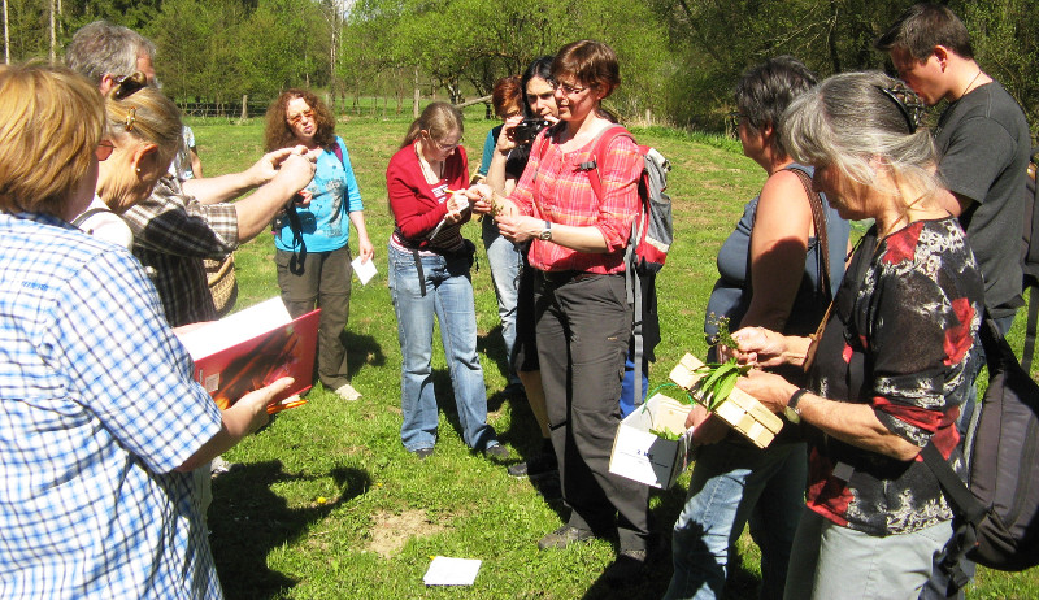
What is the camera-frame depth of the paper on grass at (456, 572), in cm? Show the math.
Opposite edges: (426, 571), (479, 571)
Real size across the view ≈ 25.1 cm
Apparent size = 479 - 426 = 53 px
Focal length ≈ 780 px
Depth = focal length * real size / apparent size = 780 * 25.1 / 53 = 369.4 cm
